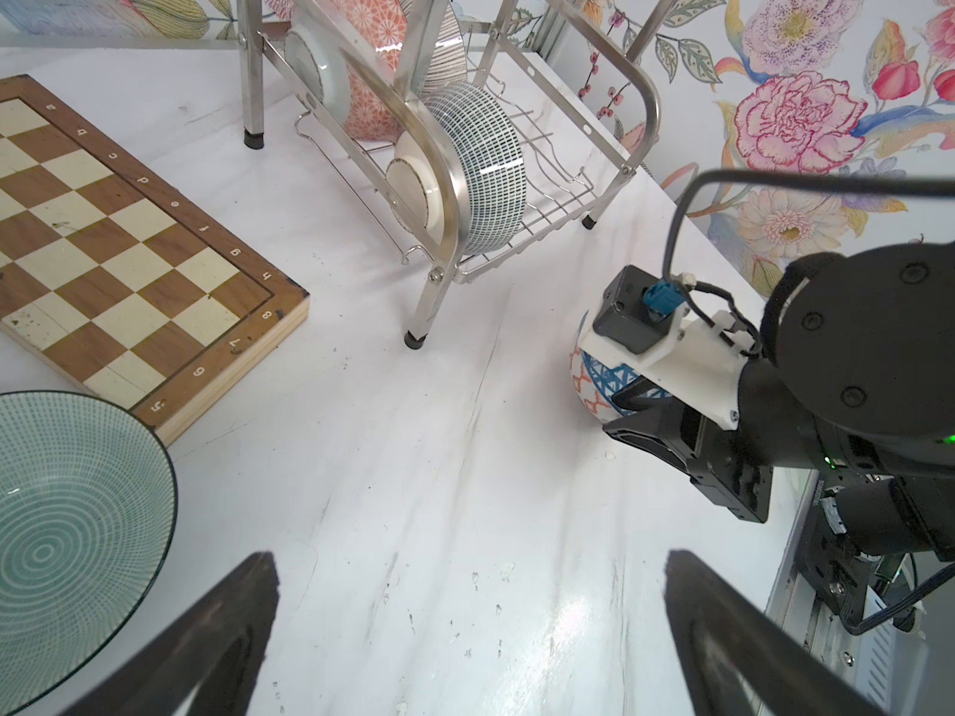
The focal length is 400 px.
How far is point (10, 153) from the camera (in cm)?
24.6
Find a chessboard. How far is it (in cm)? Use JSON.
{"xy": [46, 227], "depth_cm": 23.5}
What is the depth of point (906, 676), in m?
0.376
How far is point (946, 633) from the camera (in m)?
0.425
